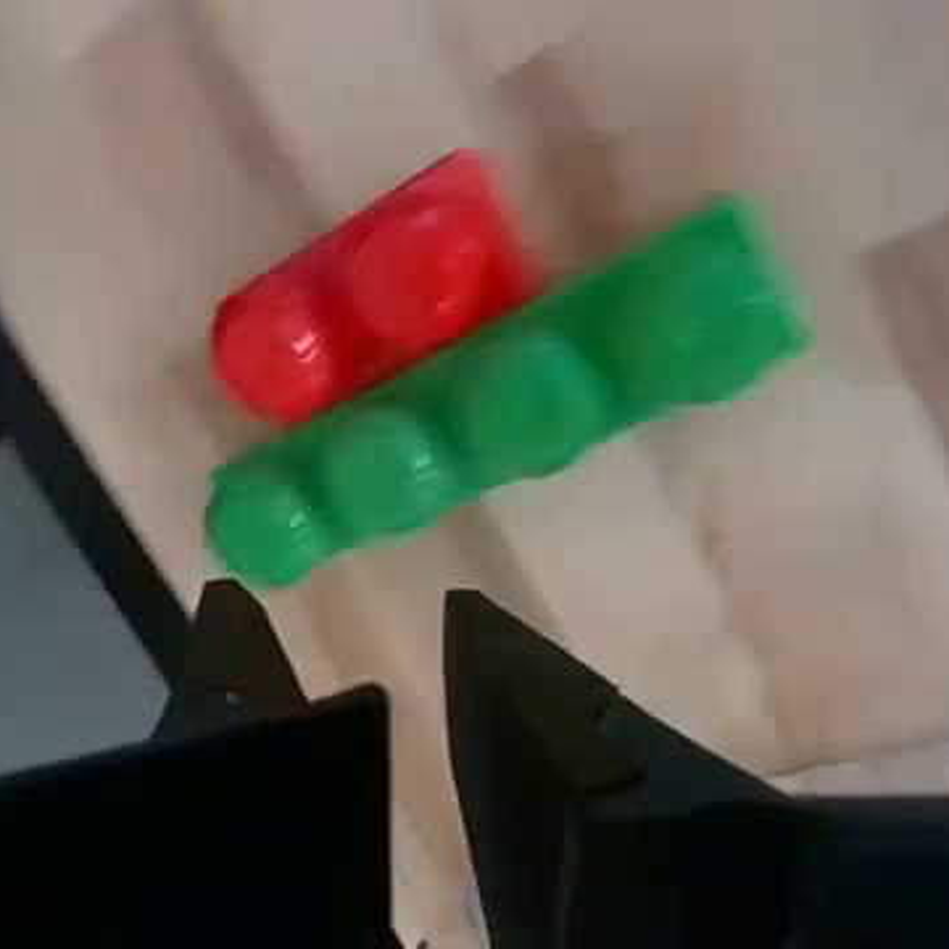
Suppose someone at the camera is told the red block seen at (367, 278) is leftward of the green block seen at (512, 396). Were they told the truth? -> Yes.
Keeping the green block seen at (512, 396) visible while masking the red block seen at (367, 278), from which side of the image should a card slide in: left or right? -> Left.
